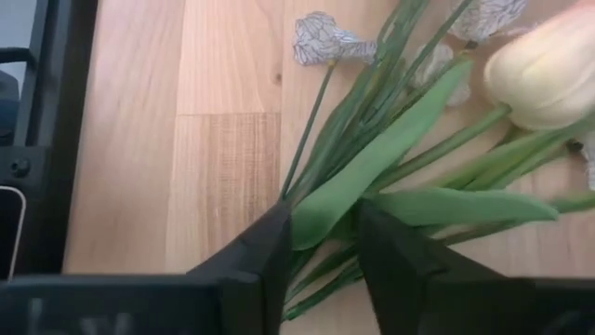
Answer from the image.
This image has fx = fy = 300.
Q: The cream tulip at (544, 65) nearer to the lens than the tabletop at (224, 140)? Reply YES or NO.
A: YES
Q: is the camera less than 8.3 cm away from the surface at (219, 18)
Reply YES or NO.
A: NO
Q: What's the range from the camera to the broad leaf at (321, 219)?
A: 9.8 cm
Q: Camera-to-surface at (284, 67) range?
A: 12.7 cm
Q: Camera-to-surface at (344, 266) range?
A: 10.6 cm
